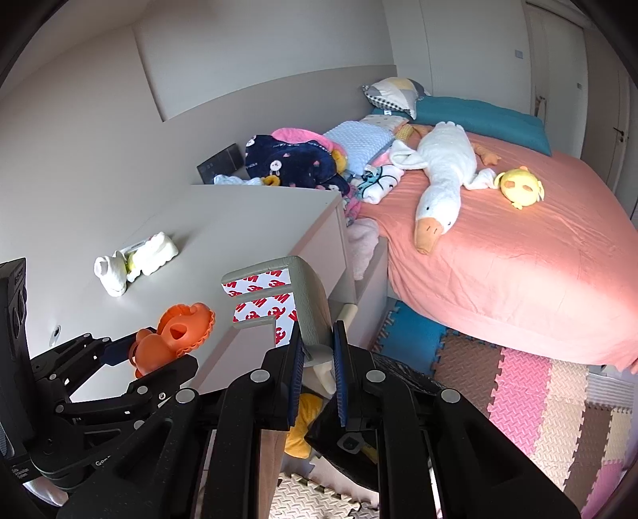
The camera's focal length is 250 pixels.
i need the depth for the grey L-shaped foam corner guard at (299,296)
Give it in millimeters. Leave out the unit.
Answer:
122
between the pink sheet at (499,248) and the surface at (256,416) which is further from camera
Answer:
pink sheet at (499,248)
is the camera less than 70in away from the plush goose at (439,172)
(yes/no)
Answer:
yes
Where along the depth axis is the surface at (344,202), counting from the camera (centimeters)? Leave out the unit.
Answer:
71.4
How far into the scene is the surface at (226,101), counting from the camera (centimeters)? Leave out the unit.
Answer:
62.7
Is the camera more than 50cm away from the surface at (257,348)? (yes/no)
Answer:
no
